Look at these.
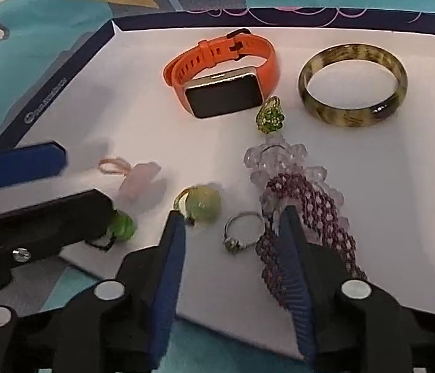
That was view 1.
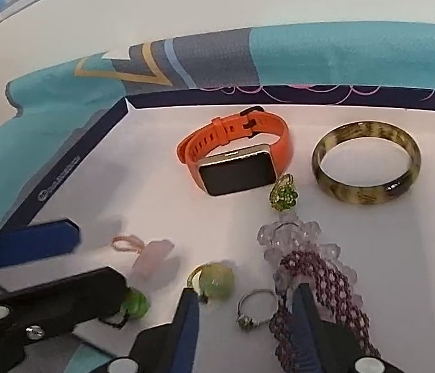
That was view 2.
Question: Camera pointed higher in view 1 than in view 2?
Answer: no

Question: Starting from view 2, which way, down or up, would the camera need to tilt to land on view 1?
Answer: down

